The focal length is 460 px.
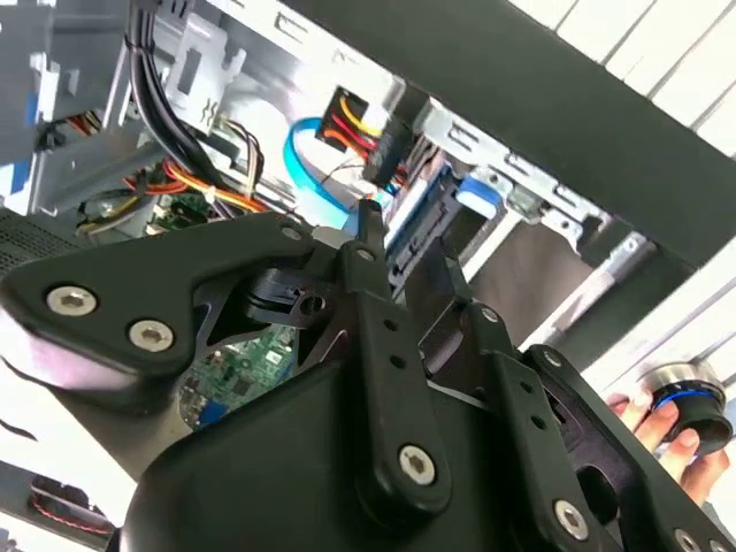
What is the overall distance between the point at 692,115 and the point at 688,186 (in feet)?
0.655

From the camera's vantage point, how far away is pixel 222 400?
18.11 inches

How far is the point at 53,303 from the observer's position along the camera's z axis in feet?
0.215

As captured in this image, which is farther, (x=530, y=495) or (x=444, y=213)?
(x=444, y=213)

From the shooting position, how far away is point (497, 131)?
0.508ft

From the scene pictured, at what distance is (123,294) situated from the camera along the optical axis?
73 mm

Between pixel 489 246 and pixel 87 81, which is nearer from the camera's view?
pixel 489 246

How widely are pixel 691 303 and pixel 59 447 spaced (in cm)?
43.0

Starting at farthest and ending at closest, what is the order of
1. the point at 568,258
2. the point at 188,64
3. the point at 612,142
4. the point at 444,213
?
the point at 188,64 → the point at 568,258 → the point at 444,213 → the point at 612,142

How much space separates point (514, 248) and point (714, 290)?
17.7 cm

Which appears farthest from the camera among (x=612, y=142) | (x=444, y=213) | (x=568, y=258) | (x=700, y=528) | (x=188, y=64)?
(x=188, y=64)

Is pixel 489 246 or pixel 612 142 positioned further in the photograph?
pixel 489 246

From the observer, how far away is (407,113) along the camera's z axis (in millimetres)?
160

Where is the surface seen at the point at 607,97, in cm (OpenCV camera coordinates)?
(7.8, -5.7, 14.6)

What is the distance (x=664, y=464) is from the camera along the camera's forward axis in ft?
1.194

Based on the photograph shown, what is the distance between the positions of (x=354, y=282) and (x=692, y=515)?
0.263ft

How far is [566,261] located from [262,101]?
0.233m

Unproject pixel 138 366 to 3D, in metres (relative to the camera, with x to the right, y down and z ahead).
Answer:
(-0.032, 0.013, 0.064)

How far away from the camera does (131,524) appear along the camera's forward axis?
5.1cm

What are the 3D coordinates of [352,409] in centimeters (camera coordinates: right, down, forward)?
(-0.2, 2.3, 7.6)

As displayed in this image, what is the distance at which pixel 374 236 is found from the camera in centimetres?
13.4

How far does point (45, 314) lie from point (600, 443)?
10.7 cm

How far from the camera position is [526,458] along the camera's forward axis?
0.246 feet
